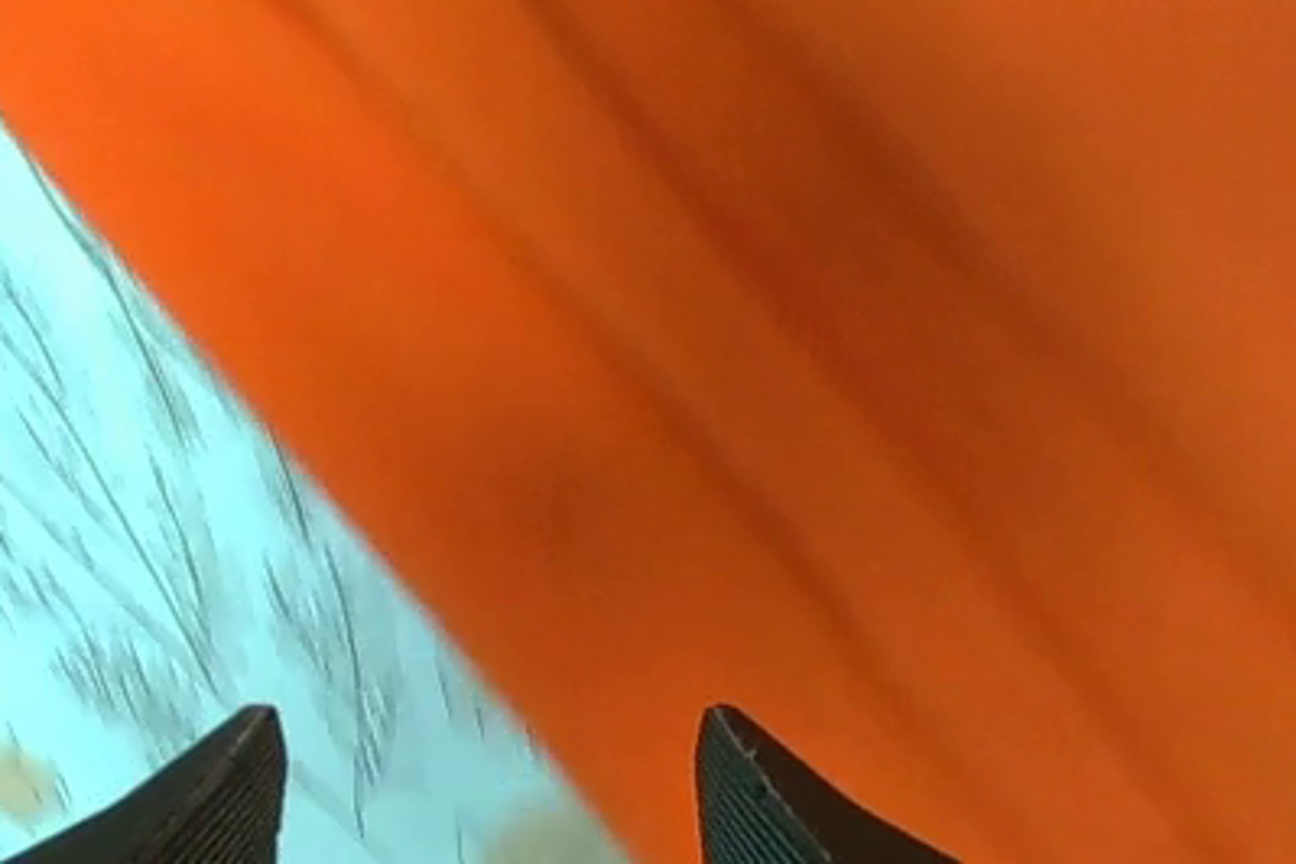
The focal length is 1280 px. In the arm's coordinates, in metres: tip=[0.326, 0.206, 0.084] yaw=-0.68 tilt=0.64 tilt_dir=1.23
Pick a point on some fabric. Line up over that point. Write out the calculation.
Fabric: at (881, 261)
Where the gripper would land: (586, 580)
Gap right in the image: about 0.043 m
Gap up in the image: about 0.052 m
Image right, in the arm's axes = (cos(yaw), sin(yaw)) = (cos(-0.68), sin(-0.68)) = (0.778, -0.629)
Image up, in the arm's axes = (-sin(yaw), cos(yaw)) = (0.629, 0.778)
Move = gap right * image right + gap up * image up = 0.043 * (0.778, -0.629) + 0.052 * (0.629, 0.778) = (0.066, 0.013) m
Target = tip + move = (0.326, 0.206) + (0.066, 0.013) = (0.392, 0.219) m
Distance to move = sqrt(0.066^2 + 0.013^2) = 0.067 m
Lined up before the move (within 0.02 m)? 0.067 >= 0.02, so no
